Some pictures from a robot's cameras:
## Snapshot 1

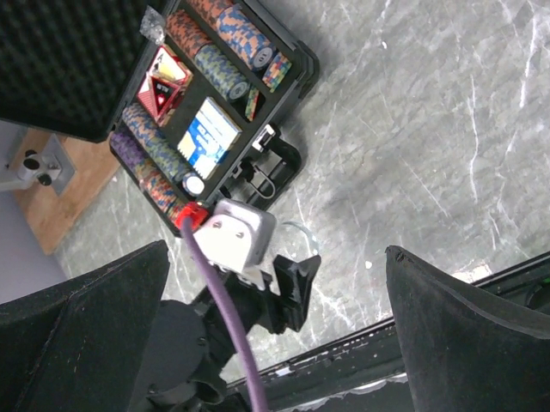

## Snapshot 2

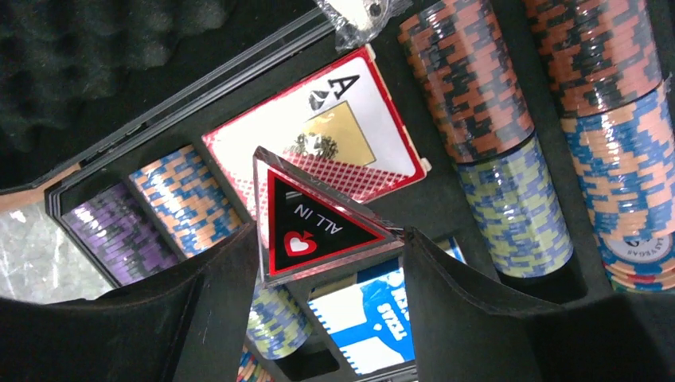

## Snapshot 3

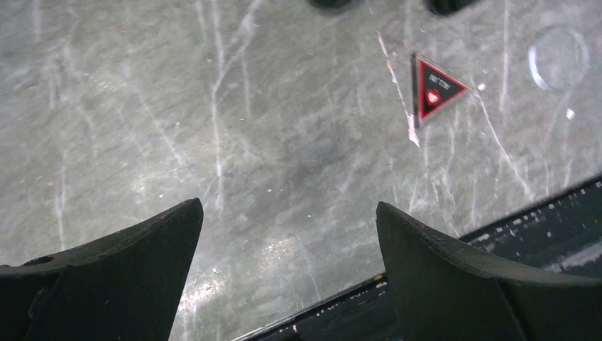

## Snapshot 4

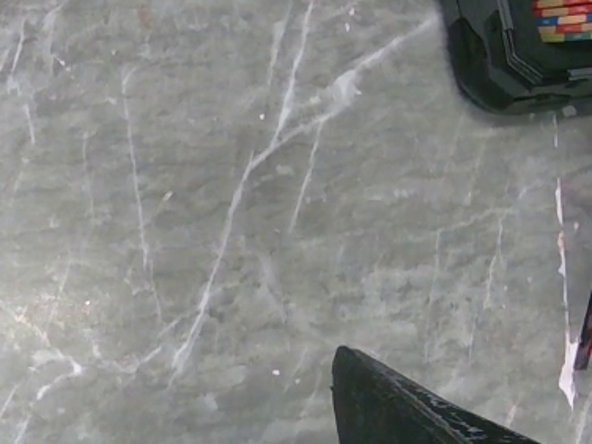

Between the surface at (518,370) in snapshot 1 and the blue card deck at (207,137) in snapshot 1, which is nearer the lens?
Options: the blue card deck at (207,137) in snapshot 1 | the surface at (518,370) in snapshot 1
the surface at (518,370) in snapshot 1
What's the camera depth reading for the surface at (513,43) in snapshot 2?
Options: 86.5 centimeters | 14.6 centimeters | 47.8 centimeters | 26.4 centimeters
14.6 centimeters
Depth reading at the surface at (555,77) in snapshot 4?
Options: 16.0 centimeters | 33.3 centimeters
33.3 centimeters
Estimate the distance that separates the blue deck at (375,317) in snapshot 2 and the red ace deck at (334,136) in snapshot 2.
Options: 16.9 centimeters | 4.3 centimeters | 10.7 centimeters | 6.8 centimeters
10.7 centimeters
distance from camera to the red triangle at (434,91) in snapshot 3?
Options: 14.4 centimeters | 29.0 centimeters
29.0 centimeters
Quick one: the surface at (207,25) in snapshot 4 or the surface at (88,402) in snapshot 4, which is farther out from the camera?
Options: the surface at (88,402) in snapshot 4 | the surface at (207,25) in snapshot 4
the surface at (207,25) in snapshot 4
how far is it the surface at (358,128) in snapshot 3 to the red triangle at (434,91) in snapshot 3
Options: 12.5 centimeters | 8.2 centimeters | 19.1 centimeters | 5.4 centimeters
8.2 centimeters
